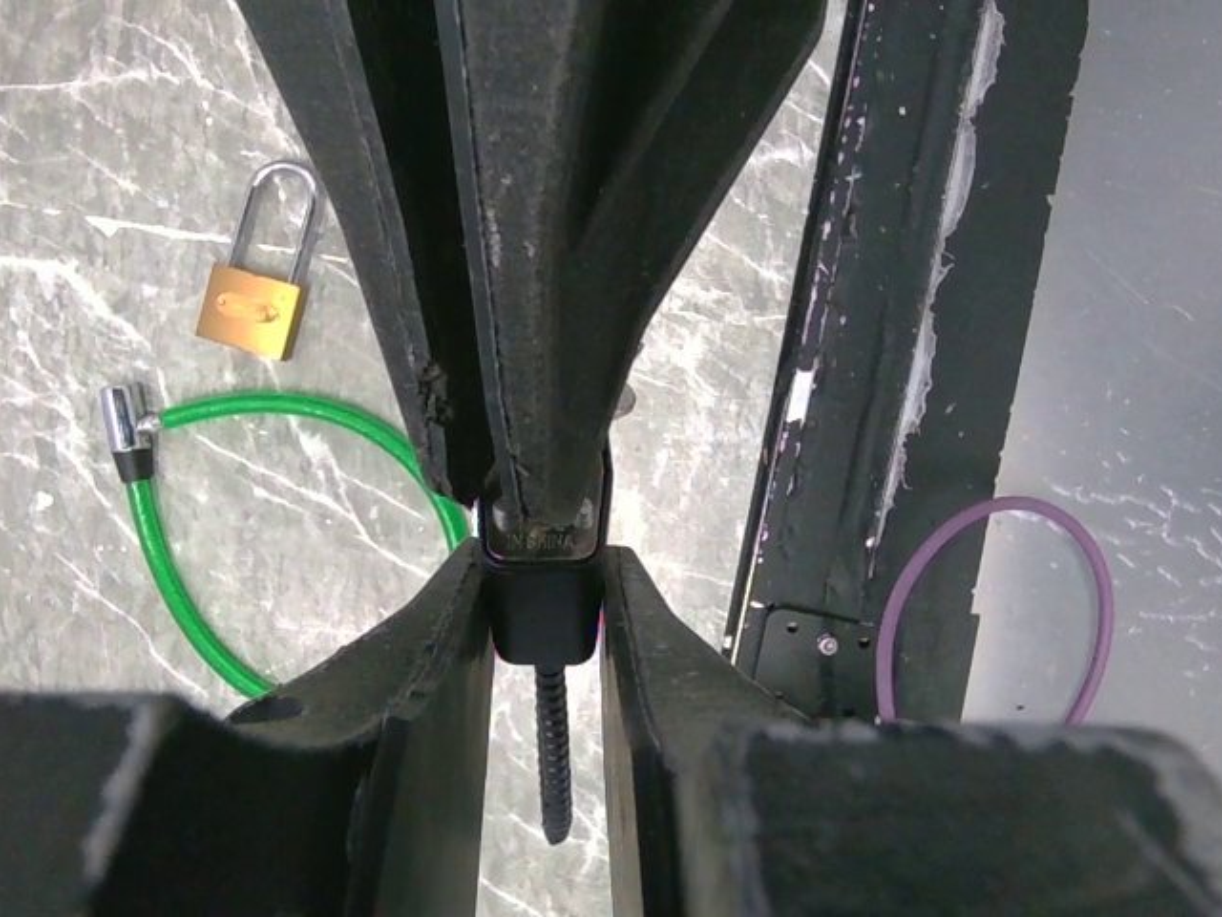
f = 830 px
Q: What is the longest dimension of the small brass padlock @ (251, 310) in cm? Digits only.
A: 11.7
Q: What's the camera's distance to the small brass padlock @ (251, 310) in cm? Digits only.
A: 48.4
